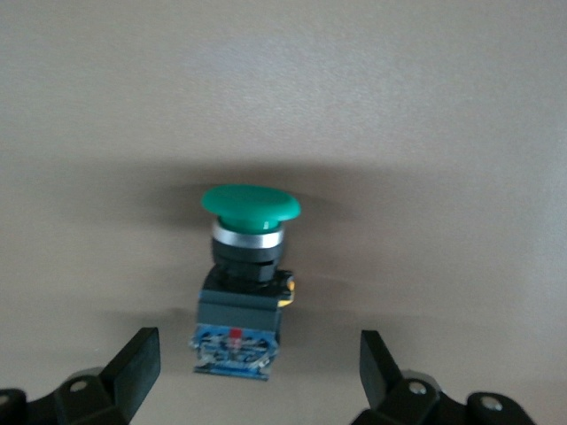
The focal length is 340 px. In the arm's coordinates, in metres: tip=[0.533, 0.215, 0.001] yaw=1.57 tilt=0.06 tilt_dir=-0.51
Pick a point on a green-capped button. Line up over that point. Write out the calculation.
Green-capped button: at (246, 208)
Where the gripper would land: (263, 338)
Offset right in the image: about -0.002 m
Offset up in the image: about 0.067 m
Image right, in the arm's axes = (cos(yaw), sin(yaw)) = (cos(1.57), sin(1.57)) = (0.001, 1.000)
Image up, in the arm's axes = (-sin(yaw), cos(yaw)) = (-1.000, 0.001)
Move = offset right * image right + offset up * image up = -0.002 * (0.001, 1.000) + 0.067 * (-1.000, 0.001) = (-0.067, -0.002) m
Goal = tip + move = (0.533, 0.215) + (-0.067, -0.002) = (0.466, 0.213) m
Length of the move = sqrt((-0.067)^2 + (-0.002)^2) = 0.067 m
Lined up already (within 0.02 m)? 0.067 >= 0.02, so no
